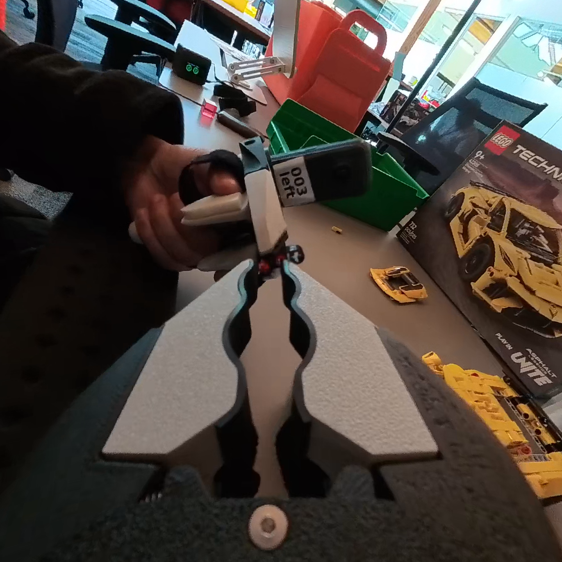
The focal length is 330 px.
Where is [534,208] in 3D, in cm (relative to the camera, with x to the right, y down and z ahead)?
(39.0, -10.8, 52.3)

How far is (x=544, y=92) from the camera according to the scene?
4.386 m

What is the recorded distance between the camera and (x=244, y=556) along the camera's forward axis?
0.144 feet

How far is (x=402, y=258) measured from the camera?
645mm

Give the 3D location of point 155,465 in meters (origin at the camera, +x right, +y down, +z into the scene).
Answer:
(-0.024, 0.035, 0.060)

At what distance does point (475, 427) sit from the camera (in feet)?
0.221

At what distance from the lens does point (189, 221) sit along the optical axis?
7.62 inches

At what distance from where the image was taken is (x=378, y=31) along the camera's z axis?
101.9 centimetres

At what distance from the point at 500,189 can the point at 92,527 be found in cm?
68.0

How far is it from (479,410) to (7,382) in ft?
1.002

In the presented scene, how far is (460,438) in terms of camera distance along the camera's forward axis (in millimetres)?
65

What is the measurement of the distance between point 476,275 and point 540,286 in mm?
93

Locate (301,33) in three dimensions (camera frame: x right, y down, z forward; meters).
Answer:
(0.061, -0.748, 1.059)

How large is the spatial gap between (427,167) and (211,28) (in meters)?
2.604

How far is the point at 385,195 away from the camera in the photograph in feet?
2.123

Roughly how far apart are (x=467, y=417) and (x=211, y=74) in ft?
3.718

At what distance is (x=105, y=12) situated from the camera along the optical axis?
3.390 metres
